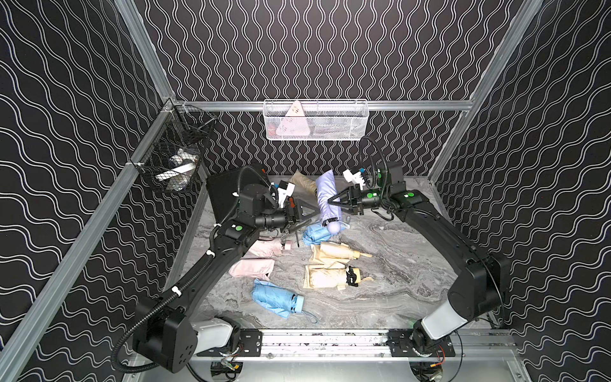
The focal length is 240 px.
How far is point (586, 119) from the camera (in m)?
0.561
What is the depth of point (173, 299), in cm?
42.1
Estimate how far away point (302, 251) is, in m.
0.971
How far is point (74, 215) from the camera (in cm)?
55.9
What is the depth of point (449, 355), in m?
0.736
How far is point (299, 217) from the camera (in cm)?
63.2
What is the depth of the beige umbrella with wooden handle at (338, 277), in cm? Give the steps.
Real size ~ 9.3 cm
Opposite edges: (338, 264), (338, 290)
Size in the image = 290 - 264 = 26 px
Distance = focal length * real size / size in the image = 240 * 9.3 / 26 = 85.8 cm
